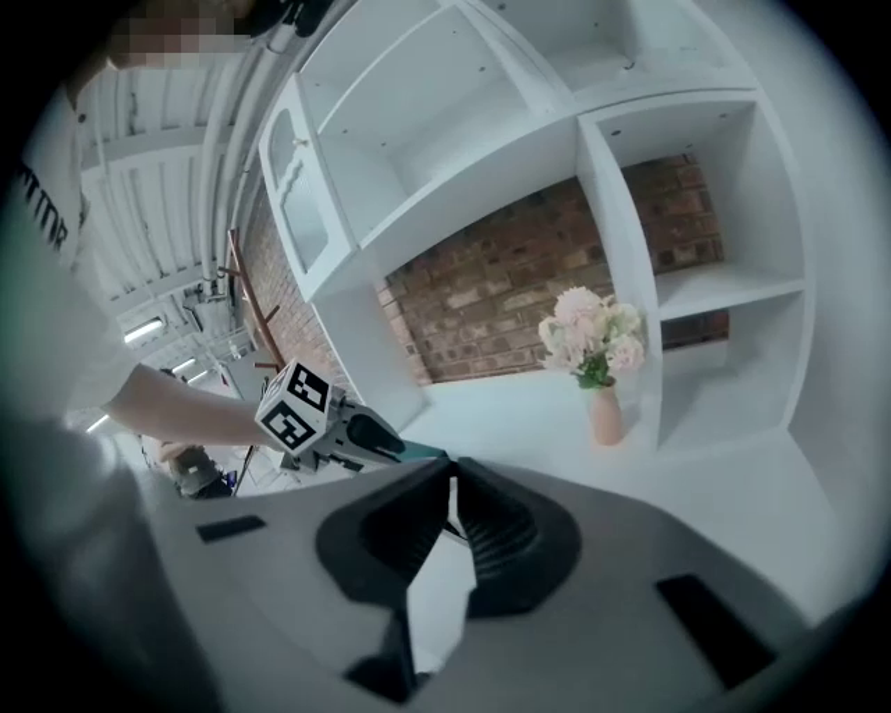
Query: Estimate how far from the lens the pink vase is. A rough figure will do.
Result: 13 inches
